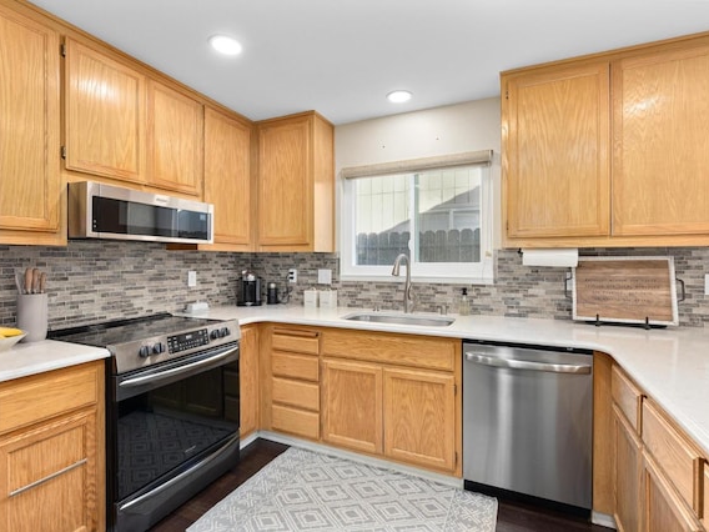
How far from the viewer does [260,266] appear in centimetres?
352

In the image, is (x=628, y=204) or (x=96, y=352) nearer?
(x=96, y=352)

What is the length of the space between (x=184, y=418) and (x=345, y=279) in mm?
1582

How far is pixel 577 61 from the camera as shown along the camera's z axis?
2.16 meters

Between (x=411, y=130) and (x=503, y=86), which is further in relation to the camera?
(x=411, y=130)

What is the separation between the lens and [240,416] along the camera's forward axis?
2516 mm

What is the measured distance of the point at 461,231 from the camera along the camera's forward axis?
290 centimetres

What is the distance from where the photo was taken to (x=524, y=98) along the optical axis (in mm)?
2284

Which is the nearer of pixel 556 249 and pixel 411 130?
pixel 556 249

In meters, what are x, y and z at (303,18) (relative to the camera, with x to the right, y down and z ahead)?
(-0.24, -1.15, 1.81)

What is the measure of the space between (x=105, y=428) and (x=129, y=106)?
169 cm

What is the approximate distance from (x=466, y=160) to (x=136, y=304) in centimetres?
244

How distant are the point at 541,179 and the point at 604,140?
1.18 ft

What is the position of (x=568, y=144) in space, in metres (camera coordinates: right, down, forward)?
(1.20, -0.68, 2.19)

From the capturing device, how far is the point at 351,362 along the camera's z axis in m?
2.45

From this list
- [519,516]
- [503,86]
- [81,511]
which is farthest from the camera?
[503,86]

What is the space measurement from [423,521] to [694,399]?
1328 millimetres

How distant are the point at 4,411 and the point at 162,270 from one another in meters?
1.48

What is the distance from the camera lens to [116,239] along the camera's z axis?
200cm

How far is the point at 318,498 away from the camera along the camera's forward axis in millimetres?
2091

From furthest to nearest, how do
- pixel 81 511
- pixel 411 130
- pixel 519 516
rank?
pixel 411 130 → pixel 519 516 → pixel 81 511

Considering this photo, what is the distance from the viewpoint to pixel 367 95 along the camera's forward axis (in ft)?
8.73

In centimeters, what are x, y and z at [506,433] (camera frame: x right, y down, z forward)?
(80, 88, 205)
